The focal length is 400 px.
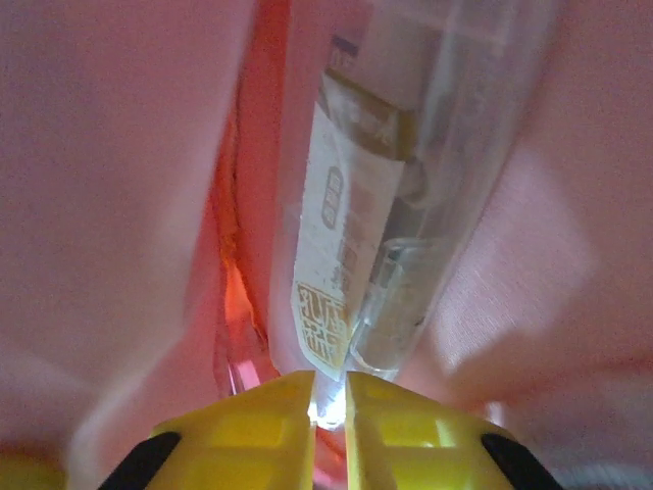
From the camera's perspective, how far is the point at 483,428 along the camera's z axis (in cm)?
6.6

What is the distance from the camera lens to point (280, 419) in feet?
0.230

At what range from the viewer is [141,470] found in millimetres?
55

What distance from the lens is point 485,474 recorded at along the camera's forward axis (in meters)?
0.054

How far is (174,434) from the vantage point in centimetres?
6.3

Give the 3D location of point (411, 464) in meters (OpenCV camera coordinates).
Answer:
(0.013, 0.033, 0.059)

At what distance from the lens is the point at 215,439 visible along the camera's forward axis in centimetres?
6.6

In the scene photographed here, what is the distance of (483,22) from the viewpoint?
64mm

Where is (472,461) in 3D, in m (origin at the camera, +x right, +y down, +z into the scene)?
(0.021, 0.031, 0.057)

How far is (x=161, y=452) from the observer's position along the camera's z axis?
0.192ft

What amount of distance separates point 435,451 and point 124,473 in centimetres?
4.4
